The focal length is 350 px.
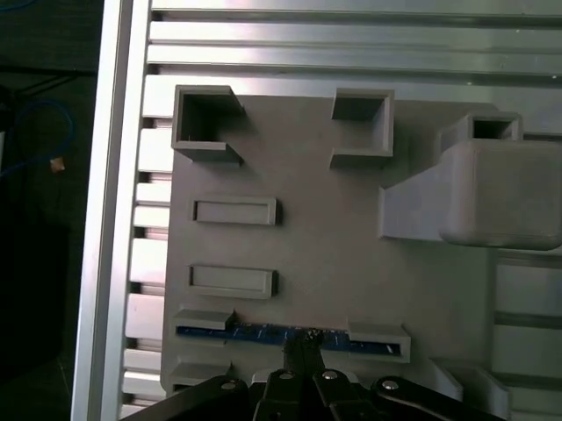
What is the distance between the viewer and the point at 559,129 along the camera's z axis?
22.6cm

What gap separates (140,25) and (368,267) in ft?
0.778

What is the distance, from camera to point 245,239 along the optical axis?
234 millimetres

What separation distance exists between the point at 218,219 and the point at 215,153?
4.4 cm

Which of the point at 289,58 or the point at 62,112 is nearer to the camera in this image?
the point at 289,58

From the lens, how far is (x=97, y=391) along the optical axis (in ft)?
0.810

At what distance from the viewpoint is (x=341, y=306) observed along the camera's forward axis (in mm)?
228

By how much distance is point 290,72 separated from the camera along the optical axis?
24.4cm

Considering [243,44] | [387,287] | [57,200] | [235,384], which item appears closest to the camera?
[235,384]

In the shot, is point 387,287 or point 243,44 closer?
point 387,287

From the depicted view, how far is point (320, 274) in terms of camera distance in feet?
0.753

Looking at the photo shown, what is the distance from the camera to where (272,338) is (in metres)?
0.211

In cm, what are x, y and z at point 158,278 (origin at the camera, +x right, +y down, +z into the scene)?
(-8.6, 4.5, 24.5)

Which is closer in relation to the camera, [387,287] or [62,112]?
[387,287]

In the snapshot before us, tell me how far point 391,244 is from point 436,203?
12.1 cm

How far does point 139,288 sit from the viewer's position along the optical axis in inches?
9.80

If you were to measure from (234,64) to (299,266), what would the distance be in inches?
5.83

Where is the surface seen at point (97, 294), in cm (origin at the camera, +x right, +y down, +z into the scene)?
(-13.1, 5.7, 24.8)

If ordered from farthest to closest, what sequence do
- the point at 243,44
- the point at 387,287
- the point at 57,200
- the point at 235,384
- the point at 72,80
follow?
the point at 57,200, the point at 72,80, the point at 243,44, the point at 387,287, the point at 235,384

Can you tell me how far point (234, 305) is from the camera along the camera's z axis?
0.233 meters

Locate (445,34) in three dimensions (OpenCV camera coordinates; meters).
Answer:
(0.112, -0.123, 0.233)

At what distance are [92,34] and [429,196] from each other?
1359 mm

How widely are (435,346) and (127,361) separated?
21.1 cm
